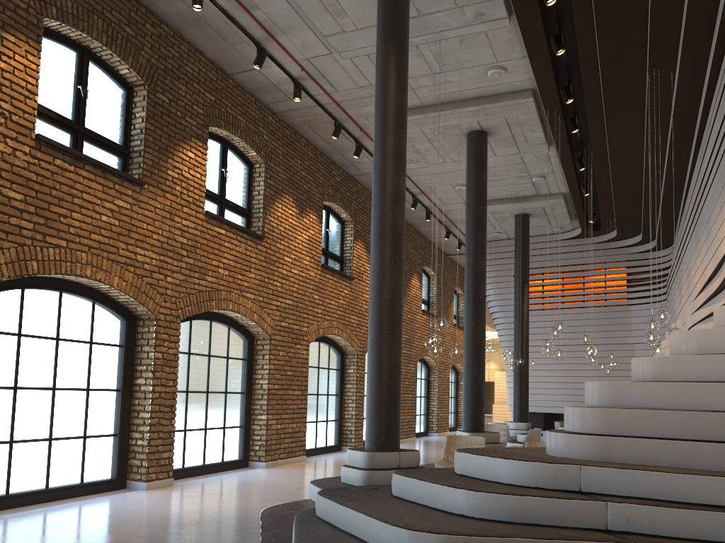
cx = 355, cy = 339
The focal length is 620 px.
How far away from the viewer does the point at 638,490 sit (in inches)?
144

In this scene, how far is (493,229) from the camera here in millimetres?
17504

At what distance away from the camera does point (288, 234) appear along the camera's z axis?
37.1 ft

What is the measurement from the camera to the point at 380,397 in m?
6.59

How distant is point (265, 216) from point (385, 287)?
4572mm

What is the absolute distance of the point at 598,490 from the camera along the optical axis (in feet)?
12.4

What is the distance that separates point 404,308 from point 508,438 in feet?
16.8

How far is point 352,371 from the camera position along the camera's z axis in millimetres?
14153

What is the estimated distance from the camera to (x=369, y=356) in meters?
6.73

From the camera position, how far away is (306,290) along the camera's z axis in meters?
11.9

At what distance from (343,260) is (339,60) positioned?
5.47 m

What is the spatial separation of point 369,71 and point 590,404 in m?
6.90

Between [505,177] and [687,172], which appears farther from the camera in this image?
[505,177]

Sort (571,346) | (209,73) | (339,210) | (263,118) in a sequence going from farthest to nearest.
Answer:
(571,346), (339,210), (263,118), (209,73)

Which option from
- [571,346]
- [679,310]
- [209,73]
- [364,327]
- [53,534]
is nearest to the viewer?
[53,534]

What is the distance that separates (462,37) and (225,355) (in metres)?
5.87

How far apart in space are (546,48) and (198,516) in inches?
287

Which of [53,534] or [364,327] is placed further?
[364,327]

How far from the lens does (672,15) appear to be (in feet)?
22.7

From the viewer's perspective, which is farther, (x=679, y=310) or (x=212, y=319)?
(x=679, y=310)

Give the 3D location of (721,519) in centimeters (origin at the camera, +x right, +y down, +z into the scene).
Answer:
(197, 97, 337)

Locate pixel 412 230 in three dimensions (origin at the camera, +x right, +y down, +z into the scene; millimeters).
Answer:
(1640, -3106, 17909)

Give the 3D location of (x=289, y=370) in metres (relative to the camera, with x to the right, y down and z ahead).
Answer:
(-1.19, 0.58, 11.34)
